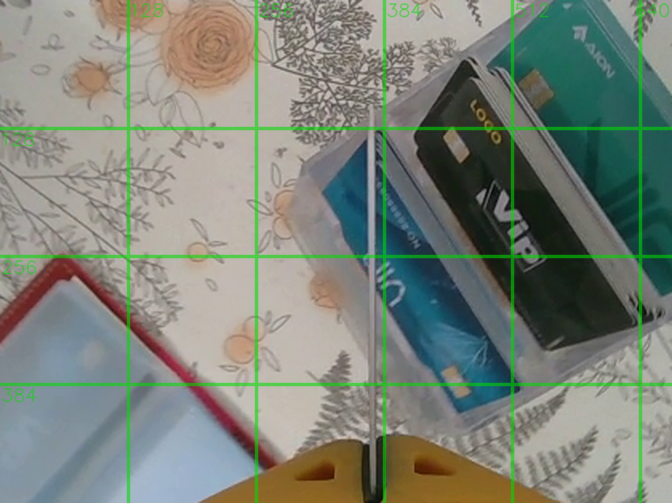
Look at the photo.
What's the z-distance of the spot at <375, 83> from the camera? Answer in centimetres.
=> In camera coordinates, the spot at <375, 83> has a depth of 25.8 cm.
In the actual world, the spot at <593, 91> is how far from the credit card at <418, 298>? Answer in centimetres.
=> Going straight from the spot at <593, 91> to the credit card at <418, 298> covers 8.5 cm.
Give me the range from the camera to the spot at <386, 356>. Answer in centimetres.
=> The spot at <386, 356> lies at roughly 24.5 cm from the camera.
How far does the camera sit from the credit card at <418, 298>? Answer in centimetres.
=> From where the picture was taken, the credit card at <418, 298> is about 21.0 cm away.
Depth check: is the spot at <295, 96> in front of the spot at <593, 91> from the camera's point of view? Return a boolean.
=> false
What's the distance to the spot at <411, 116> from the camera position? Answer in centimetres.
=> Measured from the camera, the spot at <411, 116> is 20.5 cm away.
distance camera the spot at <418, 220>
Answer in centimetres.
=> The camera sees the spot at <418, 220> at a depth of 19.9 cm.
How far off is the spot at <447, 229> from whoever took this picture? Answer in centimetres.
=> Measured from the camera, the spot at <447, 229> is 19.8 cm away.
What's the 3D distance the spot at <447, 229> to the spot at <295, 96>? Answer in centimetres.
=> The 3D distance between the spot at <447, 229> and the spot at <295, 96> comes to 10.1 cm.
